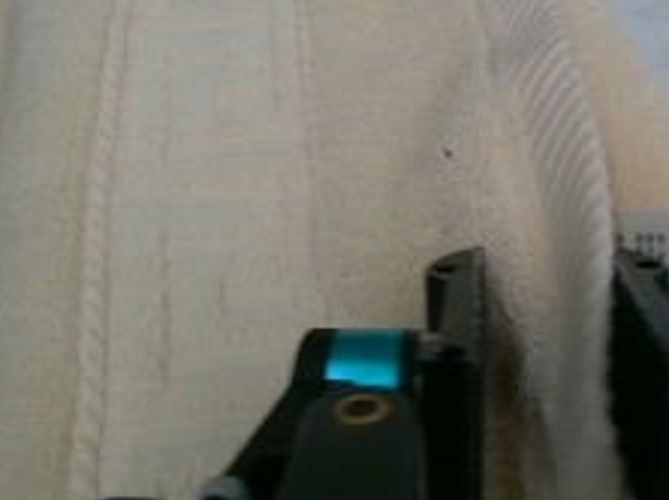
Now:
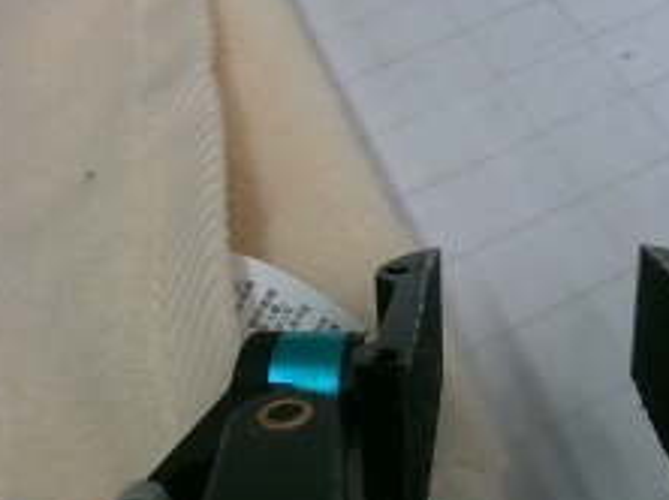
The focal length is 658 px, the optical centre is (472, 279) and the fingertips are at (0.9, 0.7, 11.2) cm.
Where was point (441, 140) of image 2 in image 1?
out of view
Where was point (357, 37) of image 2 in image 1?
[644, 28]
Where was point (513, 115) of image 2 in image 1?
out of view
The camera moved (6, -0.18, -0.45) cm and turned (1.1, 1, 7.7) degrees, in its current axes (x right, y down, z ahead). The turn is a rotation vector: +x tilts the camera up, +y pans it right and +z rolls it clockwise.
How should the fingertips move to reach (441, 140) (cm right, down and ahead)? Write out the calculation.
Same point in image 1: out of view, so can't triangulate
Estimated depth ≈ 14.7 cm
Right of the camera = (x - centre x) * depth / focal length = (441 - 472) * 14.7 / 658 = -0.7 cm
Down from the camera = (y - centre y) * depth / focal length = (140 - 279) * 14.7 / 658 = -3.1 cm
From the fingertips = (right, down, depth) - fingertips = (-0.7, -3.1, 14.7) - (0.9, 0.7, 11.2) = (-1.6, -3.8, 3.5) cm
Would closing now pinch that exact spot? no
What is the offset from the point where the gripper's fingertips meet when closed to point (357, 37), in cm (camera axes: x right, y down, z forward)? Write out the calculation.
Same point in image 1: (644, 28)
Lens distortion: small
With the camera's turn undone = (644, 28) rotated by (-1.1, -1, -7.7) degrees = (597, 24)
Shift in x = 597 - 357 = 240 px
Pixels from centre = 597 - 472 = 125 px
Depth = (focal length * move right - pixels from centre * move ahead) / shift = (658 * 6 - 125 * (-0.45)) / 240 = (3948 - (-56.25)) / 240 = 4004.25 / 240 = 16.7 cm
Right of the camera = (x - centre x) * depth / focal length = (357 - 472) * 16.7 / 658 = -2.9 cm
Down from the camera = (y - centre y) * depth / focal length = (37 - 279) * 16.7 / 658 = -6.1 cm
From the fingertips = (right, down, depth) - fingertips = (-2.9, -6.1, 16.7) - (0.9, 0.7, 11.2) = (-3.8, -6.8, 5.5) cm
Would closing now pinch that exact spot? no
